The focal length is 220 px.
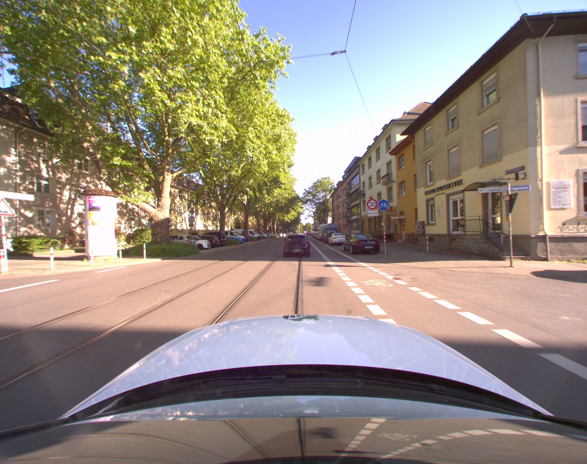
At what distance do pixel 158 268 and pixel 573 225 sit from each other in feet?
59.7

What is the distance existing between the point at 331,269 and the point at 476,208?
9.97 m

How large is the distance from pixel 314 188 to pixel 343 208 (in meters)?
18.7

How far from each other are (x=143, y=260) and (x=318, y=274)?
34.5ft

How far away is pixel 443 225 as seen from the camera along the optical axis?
15.5 meters

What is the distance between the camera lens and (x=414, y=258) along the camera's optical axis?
441 inches

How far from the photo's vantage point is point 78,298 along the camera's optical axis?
5503 mm

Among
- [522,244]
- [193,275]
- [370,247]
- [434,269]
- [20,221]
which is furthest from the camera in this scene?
[20,221]

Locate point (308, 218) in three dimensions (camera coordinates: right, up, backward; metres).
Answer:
(3.49, 3.76, -69.86)

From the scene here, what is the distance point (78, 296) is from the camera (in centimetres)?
576

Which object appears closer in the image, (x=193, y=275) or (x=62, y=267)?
(x=193, y=275)

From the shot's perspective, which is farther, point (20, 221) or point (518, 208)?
point (20, 221)

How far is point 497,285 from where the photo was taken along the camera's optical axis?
20.1 ft

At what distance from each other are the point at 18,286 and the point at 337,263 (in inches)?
451

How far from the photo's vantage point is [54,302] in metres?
5.23

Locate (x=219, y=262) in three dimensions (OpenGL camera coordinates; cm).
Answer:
(-434, -172, -1225)

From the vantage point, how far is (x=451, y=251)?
12.9 meters

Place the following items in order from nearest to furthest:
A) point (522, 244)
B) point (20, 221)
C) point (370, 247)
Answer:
point (522, 244)
point (370, 247)
point (20, 221)

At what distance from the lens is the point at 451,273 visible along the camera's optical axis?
26.0 ft

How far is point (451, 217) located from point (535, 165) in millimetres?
5559

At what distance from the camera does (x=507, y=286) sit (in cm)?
601

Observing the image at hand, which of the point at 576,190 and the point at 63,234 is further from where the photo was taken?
the point at 63,234

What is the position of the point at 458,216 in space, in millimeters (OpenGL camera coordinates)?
(10520, 915, -14372)
